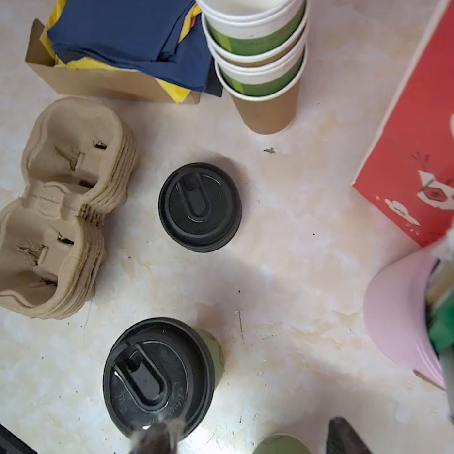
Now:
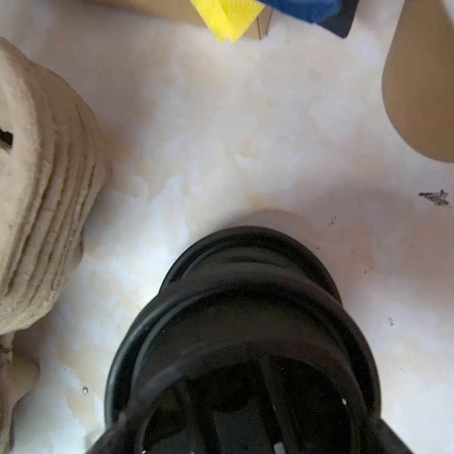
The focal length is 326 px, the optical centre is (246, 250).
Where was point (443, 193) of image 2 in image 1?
[272, 148]
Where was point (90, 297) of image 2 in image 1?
[131, 215]
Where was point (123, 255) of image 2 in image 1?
[145, 195]
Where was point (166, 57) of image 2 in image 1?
[160, 115]
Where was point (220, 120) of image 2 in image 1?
[183, 135]
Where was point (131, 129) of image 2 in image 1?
[147, 144]
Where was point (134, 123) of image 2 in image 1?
[148, 142]
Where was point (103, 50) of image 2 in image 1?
[134, 116]
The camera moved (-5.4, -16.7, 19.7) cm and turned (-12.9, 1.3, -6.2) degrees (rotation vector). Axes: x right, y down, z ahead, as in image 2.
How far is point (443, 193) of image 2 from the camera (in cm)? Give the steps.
Match in image 1: (272, 148)
Lens distortion: small, but non-square pixels can throw off triangulation
Depth ~ 15.4 cm
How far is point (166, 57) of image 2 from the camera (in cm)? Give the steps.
Match in image 1: (160, 115)
Lens distortion: small, but non-square pixels can throw off triangulation
Depth ~ 17.0 cm
